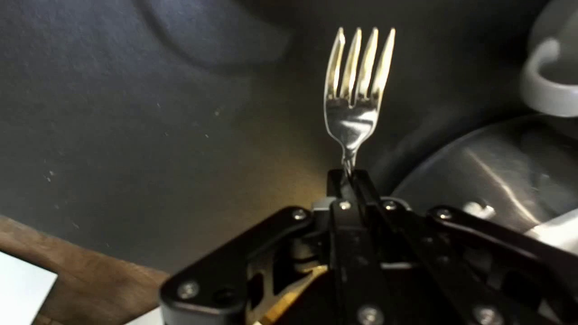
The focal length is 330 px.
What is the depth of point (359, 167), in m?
0.271
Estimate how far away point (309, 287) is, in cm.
8.9
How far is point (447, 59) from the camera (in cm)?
22.7
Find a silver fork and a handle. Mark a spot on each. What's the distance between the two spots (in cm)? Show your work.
Silver fork: pixel (352, 109), depth ≈ 16.0 cm
Handle: pixel (548, 96), depth ≈ 17.0 cm
Gap in the image plane ≈ 10.3 cm
Depth gap = 17.0 − 16.0 = 1.0 cm
Distance = √(gap in the image plane² + depth gap²) = √(10.3² + 1.0²) = 10.3 cm
